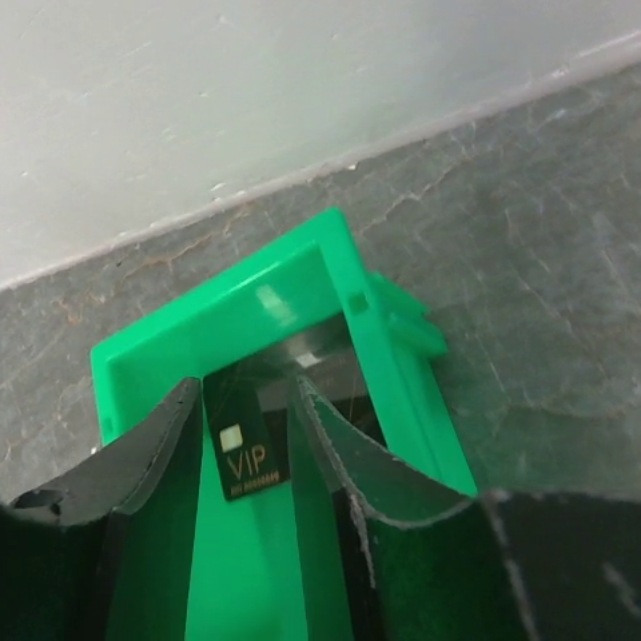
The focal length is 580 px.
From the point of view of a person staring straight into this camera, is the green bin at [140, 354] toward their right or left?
right

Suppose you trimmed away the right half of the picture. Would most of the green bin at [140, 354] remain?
yes

